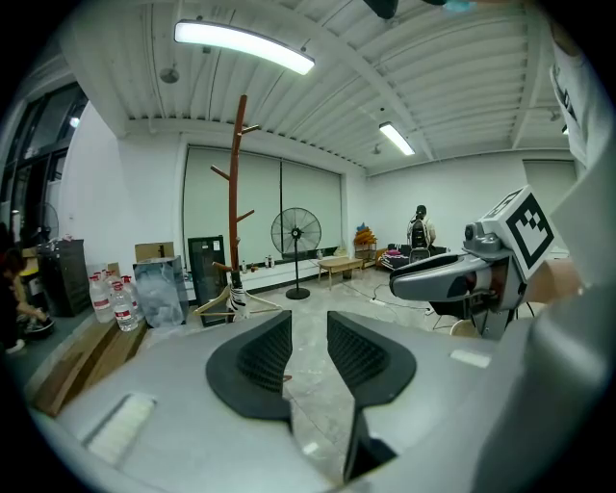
The spot at pixel 438,235 is more remote from the camera than the spot at pixel 255,132 by 0.62 metres.
Of the spot at pixel 279,274 and the spot at pixel 221,274, the lower depth value goes to the spot at pixel 221,274.
Of the spot at pixel 395,217 and the spot at pixel 186,197, the camera is closer to the spot at pixel 186,197.
The distance of the spot at pixel 186,197 from the spot at pixel 395,217 is about 4.46 metres.
The image puts the spot at pixel 343,176 at a depth of 3.55 metres.
The direct distance between the spot at pixel 343,176 and the spot at pixel 255,132 works out to 2.34 metres.
